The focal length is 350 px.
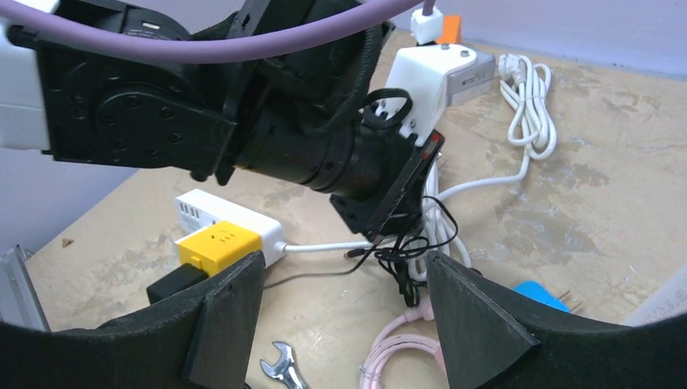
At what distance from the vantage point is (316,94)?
0.188 m

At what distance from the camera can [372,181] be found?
25.1cm

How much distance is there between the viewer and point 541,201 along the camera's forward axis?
0.367 metres

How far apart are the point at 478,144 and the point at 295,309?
292 mm

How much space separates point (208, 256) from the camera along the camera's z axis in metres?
0.313

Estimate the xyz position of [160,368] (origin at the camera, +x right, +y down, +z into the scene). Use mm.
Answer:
(-36, 32, 66)

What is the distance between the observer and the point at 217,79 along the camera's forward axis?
0.562 feet

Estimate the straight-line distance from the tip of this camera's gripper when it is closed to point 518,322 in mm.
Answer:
83

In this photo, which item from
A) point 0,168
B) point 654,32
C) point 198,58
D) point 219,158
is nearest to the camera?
point 198,58

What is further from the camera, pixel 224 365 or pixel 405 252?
pixel 405 252

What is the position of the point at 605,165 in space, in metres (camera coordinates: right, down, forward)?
(0.274, -0.036, 0.373)

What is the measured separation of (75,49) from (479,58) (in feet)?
0.715

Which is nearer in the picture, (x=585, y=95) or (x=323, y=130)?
(x=323, y=130)

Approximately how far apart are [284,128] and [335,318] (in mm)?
220

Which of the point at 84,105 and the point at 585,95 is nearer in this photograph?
the point at 84,105

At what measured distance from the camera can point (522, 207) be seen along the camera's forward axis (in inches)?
14.51

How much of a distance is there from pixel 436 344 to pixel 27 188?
0.620 m

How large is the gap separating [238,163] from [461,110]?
36.7 centimetres

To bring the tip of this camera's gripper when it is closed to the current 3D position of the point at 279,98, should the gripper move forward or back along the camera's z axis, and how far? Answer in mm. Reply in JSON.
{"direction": "forward", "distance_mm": 43}

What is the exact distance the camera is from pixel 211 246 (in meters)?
0.327

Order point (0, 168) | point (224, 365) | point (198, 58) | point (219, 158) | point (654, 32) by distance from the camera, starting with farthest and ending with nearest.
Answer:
1. point (0, 168)
2. point (654, 32)
3. point (219, 158)
4. point (198, 58)
5. point (224, 365)

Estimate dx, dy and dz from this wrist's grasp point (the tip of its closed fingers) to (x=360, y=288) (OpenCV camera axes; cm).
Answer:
(1.2, 6.6, 21.4)

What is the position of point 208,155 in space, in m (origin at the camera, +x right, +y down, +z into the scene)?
(-0.071, -0.022, 0.176)

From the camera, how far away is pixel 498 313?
8.1cm

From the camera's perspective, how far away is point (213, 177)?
53.1 centimetres

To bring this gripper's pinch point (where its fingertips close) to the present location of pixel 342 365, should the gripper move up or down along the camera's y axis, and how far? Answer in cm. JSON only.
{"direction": "down", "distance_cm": 12.6}
